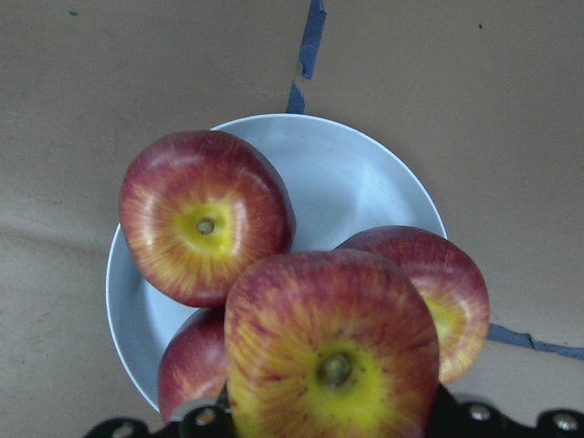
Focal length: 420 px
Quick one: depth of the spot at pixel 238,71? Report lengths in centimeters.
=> 23.3 centimeters.
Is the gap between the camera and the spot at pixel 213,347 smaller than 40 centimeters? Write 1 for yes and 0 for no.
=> 1
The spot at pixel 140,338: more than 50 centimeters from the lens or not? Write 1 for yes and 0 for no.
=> 0
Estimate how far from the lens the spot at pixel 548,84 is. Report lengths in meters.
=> Roughly 0.251 meters.
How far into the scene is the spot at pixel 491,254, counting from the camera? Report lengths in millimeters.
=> Depth: 253 millimeters.
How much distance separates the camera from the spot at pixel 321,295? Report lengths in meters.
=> Roughly 0.109 meters from the viewpoint.
